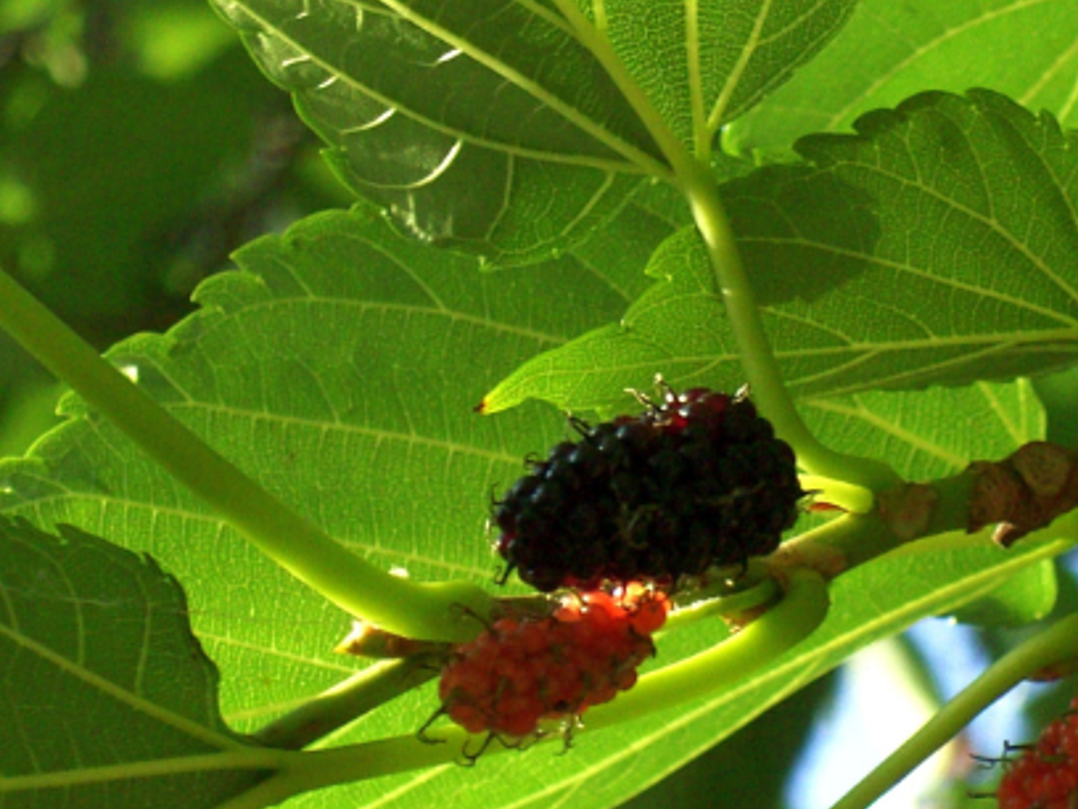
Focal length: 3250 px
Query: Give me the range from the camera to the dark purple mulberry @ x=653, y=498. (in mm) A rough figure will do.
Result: 214
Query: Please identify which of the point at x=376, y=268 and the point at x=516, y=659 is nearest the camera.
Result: point at x=516, y=659
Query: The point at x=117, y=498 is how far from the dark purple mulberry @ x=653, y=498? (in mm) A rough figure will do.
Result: 60
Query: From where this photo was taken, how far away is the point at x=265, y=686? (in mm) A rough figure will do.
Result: 252
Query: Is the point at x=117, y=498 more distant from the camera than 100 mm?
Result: yes
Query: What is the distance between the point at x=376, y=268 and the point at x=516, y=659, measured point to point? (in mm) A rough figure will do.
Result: 58
